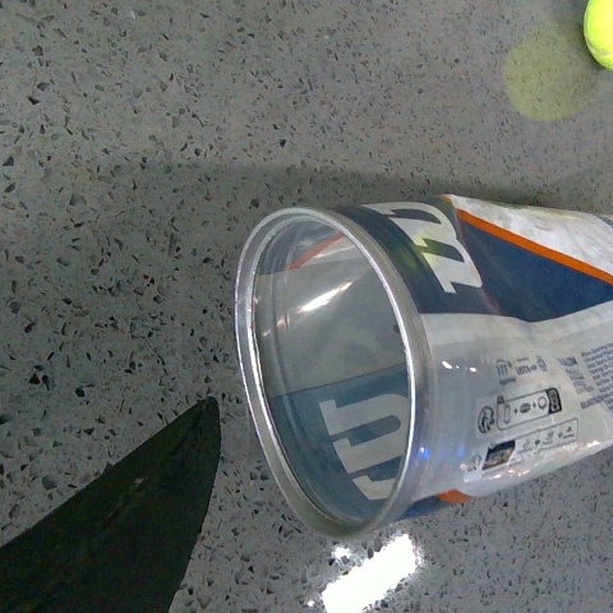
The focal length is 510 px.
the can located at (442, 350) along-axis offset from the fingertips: 0.010 m
